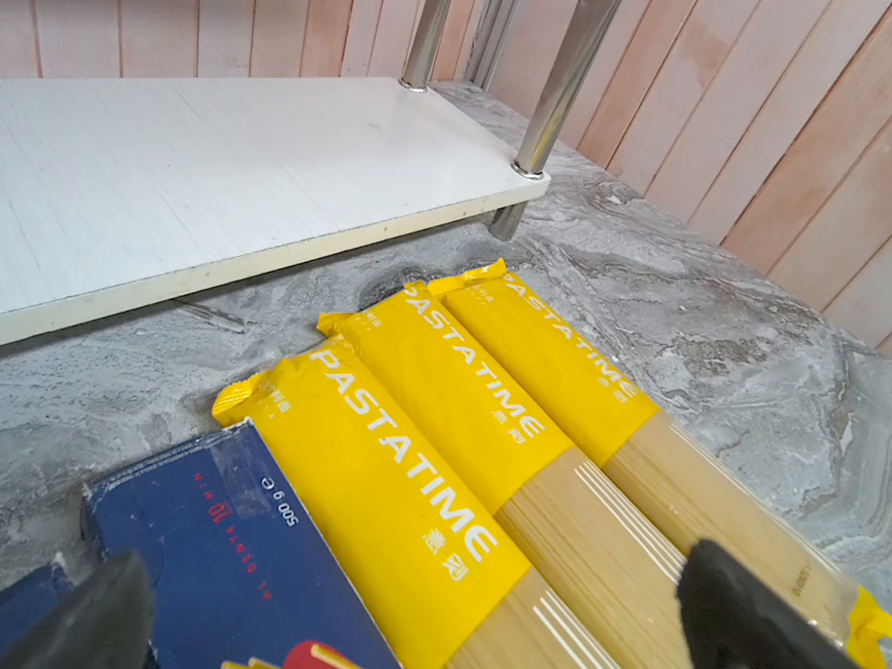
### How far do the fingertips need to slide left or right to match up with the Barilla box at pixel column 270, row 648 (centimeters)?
Left by 4.8 centimeters

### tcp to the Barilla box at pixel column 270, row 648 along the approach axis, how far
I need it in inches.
1.7 inches

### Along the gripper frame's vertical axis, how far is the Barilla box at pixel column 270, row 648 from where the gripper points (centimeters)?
Down by 9.8 centimeters

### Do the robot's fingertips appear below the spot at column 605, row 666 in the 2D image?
No

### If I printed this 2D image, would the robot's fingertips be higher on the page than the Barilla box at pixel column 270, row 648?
Yes

